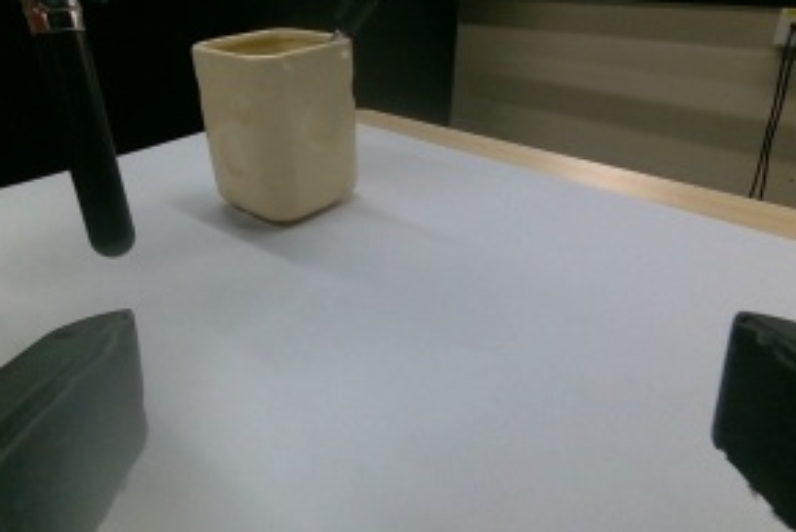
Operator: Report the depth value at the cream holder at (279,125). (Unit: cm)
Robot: 35.9cm
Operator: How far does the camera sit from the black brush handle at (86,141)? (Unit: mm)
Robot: 205mm
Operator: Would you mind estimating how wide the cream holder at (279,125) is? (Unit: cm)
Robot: 9.4cm
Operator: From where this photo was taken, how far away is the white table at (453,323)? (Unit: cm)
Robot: 29.5cm
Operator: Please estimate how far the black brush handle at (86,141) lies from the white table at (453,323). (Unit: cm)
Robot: 17.8cm
